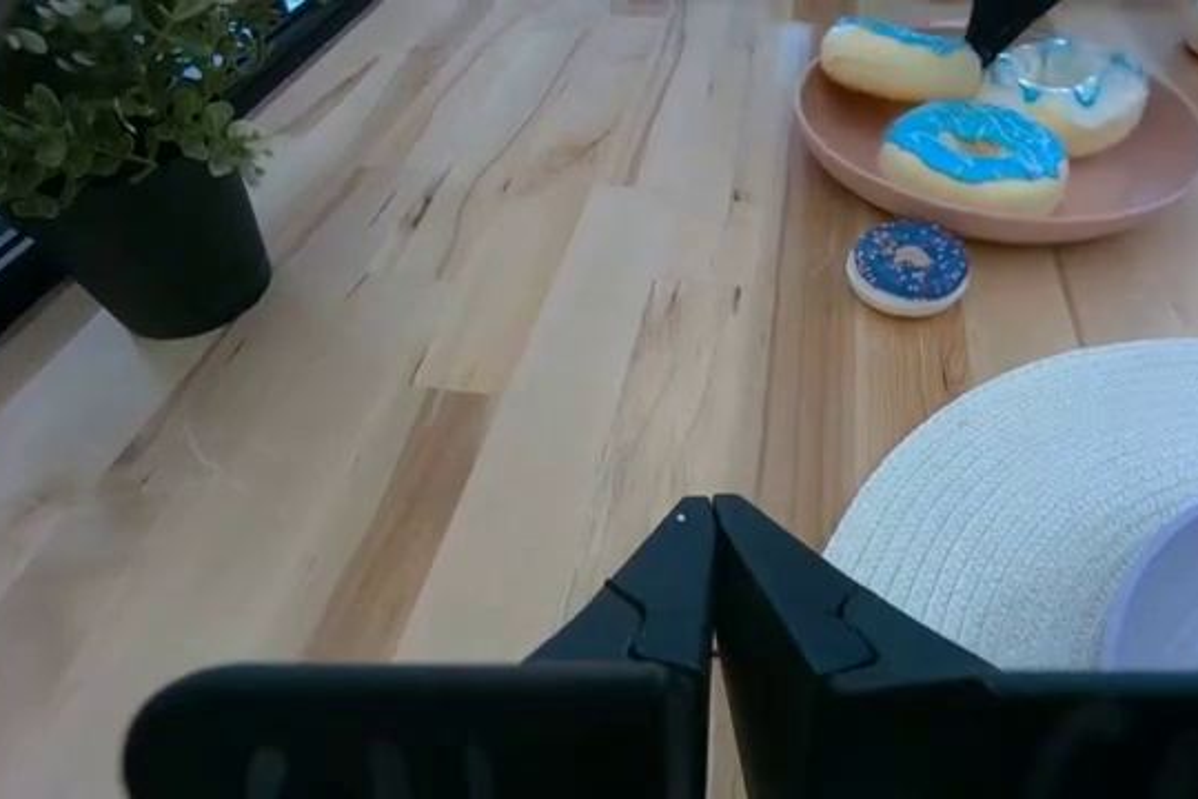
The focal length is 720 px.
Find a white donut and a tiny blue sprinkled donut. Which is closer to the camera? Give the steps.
White donut: at (904, 65), depth ≈ 35.8 cm
Tiny blue sprinkled donut: at (908, 265), depth ≈ 29.1 cm
Compare the depths: 29.1 < 35.8
Closer: tiny blue sprinkled donut
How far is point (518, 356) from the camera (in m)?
0.285
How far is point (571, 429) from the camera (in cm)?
25.9
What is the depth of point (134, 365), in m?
0.286
